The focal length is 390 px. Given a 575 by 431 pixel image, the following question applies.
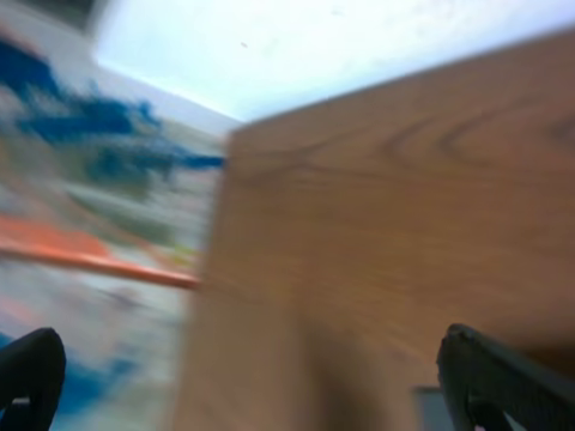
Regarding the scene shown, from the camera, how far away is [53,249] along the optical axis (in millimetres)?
783

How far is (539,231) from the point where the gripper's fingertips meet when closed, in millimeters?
364

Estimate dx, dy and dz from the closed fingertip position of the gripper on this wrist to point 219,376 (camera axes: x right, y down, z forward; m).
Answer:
(-0.121, 0.276, 0.644)

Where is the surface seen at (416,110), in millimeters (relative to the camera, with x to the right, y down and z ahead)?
(164, -135, 517)

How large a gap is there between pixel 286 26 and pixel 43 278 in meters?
0.696

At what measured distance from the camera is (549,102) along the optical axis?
1.287ft

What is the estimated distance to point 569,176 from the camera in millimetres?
364

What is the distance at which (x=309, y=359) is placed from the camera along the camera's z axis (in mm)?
559

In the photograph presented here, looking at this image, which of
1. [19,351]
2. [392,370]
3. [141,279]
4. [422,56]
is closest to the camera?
[19,351]

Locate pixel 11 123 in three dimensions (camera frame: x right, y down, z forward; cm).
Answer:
(-55.5, -18.5, 72.4)

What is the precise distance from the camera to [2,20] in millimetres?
705

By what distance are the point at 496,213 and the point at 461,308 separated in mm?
101

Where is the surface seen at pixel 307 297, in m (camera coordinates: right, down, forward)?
(0.028, 0.124, 0.596)

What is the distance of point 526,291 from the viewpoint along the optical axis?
1.206 feet

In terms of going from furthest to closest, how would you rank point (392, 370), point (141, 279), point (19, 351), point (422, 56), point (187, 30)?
point (141, 279) > point (187, 30) > point (422, 56) > point (392, 370) > point (19, 351)

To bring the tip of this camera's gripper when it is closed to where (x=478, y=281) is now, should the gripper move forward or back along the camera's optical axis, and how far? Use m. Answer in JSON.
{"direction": "forward", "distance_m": 0.309}

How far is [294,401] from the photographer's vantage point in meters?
0.563

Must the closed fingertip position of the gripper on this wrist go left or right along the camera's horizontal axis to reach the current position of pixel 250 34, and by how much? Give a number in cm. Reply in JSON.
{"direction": "left", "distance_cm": 4.3}

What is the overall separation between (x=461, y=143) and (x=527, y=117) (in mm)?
67

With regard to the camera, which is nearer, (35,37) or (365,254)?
(365,254)

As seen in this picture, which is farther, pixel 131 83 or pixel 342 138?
pixel 131 83

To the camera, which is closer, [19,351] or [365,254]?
[19,351]

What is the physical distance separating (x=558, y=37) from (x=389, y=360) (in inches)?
14.69

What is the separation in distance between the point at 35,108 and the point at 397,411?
0.829 m

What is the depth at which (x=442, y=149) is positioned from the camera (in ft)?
1.550

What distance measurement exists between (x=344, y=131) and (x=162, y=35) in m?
0.342

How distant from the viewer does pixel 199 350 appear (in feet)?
2.727
